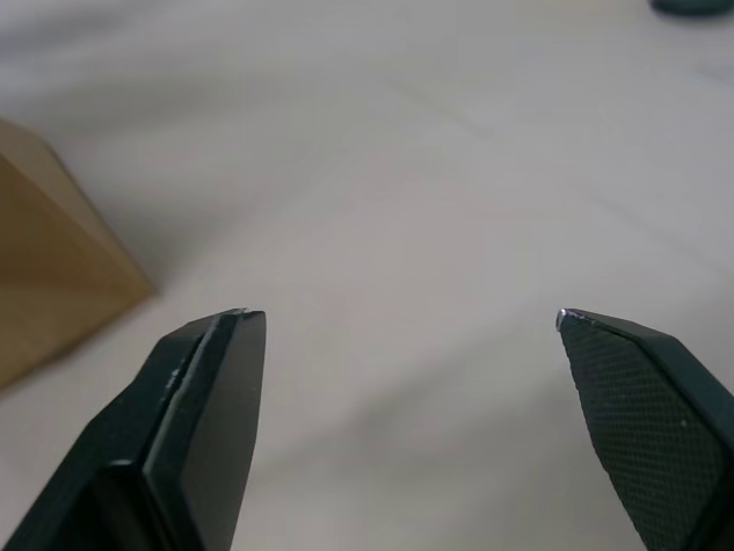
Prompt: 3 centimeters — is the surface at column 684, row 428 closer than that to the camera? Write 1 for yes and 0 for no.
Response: 0

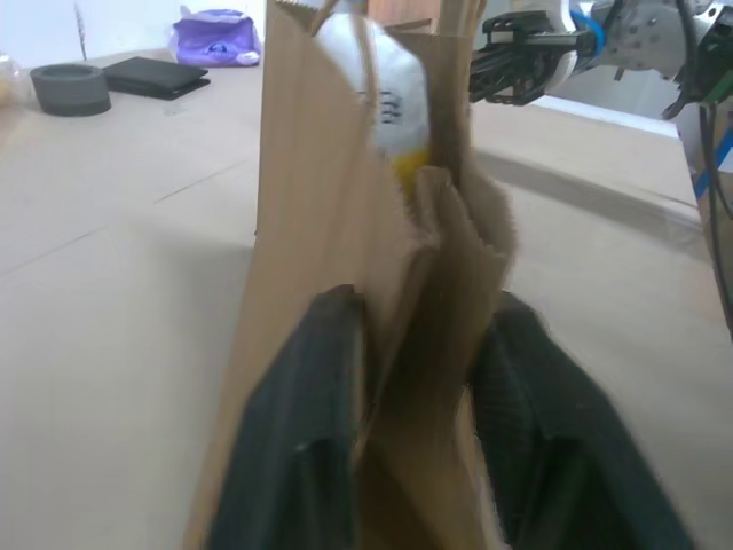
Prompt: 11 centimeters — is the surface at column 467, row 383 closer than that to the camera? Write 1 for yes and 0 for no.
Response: 1

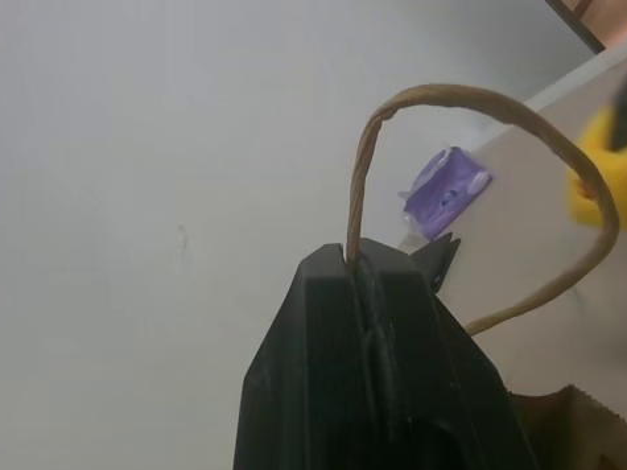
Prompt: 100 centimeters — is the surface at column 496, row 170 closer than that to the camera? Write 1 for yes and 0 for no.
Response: 1

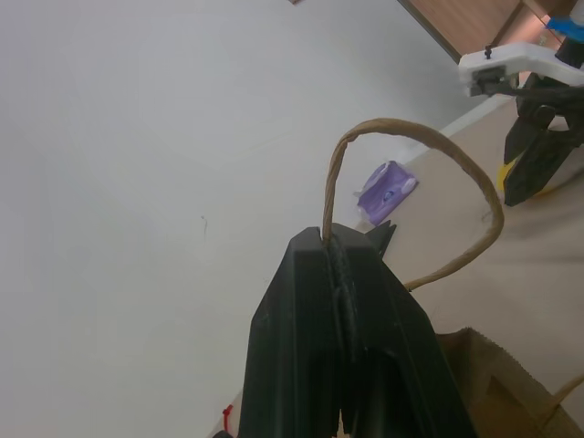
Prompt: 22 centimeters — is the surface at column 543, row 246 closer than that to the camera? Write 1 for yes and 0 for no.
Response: 0

